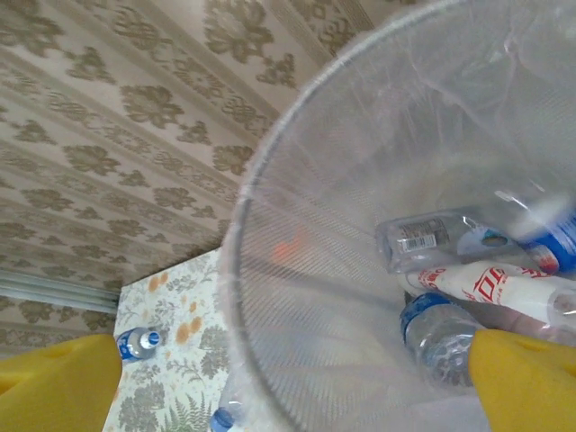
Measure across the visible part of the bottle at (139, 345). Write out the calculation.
True span ≈ 6.2 cm
Edges: (135, 328), (143, 358)
Span in the image = √((143 - 135)² + (358 - 328)²) = 31 px
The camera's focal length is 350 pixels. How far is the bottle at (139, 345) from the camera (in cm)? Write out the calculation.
Depth = focal length · true span / span in the image = 350 · 6.2 / 31 = 70.0 cm
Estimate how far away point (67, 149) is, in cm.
45.7
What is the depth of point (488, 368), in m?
0.086
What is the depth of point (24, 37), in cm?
32.4
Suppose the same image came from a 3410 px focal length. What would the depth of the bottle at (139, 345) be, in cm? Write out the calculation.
Depth = focal length · true span / span in the image = 3410 · 6.2 / 31 = 682.0 cm
